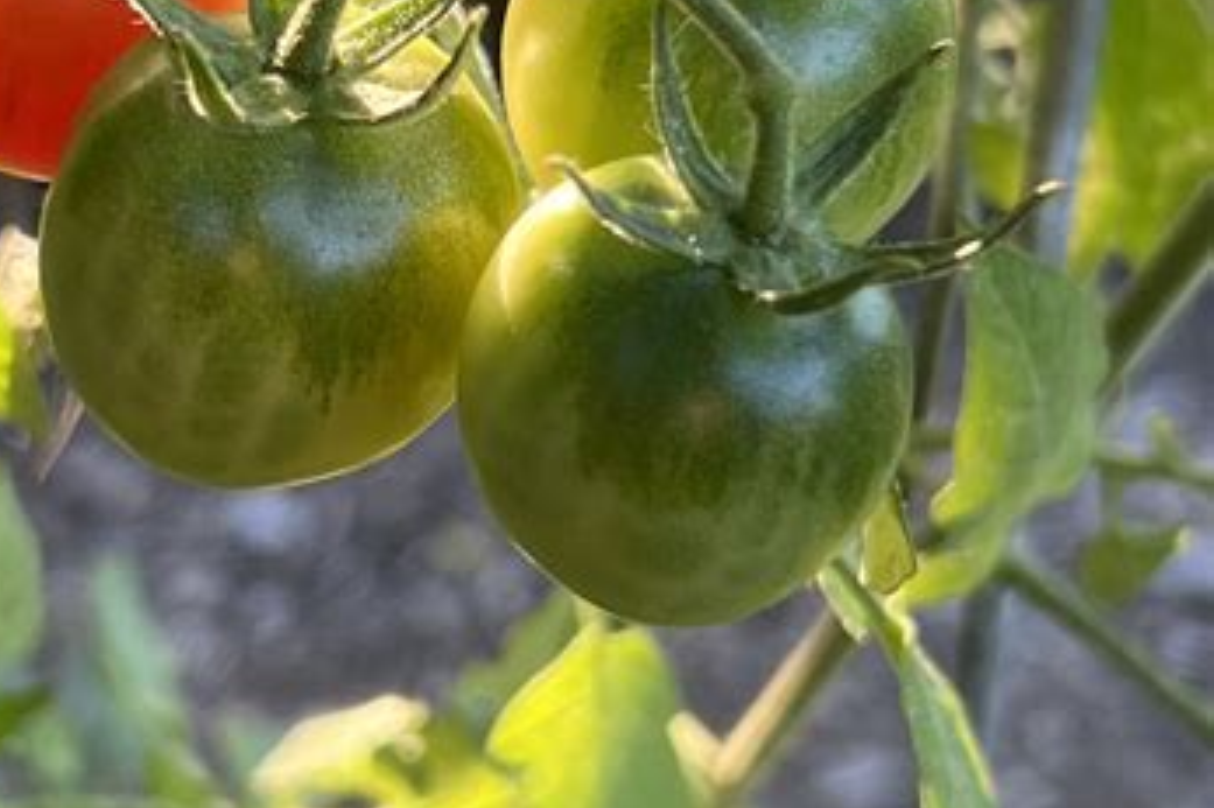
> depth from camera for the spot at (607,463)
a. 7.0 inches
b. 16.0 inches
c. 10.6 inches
c. 10.6 inches
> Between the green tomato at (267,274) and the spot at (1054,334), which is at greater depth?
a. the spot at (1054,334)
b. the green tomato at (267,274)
a. the spot at (1054,334)
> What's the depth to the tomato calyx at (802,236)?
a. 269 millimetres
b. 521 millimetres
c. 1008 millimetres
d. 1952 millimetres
a. 269 millimetres
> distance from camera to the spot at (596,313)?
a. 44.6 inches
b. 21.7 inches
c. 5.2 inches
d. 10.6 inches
d. 10.6 inches
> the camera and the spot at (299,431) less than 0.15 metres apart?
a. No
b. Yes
a. No
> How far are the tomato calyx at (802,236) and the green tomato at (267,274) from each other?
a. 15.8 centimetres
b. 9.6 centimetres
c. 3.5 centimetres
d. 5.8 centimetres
c. 3.5 centimetres
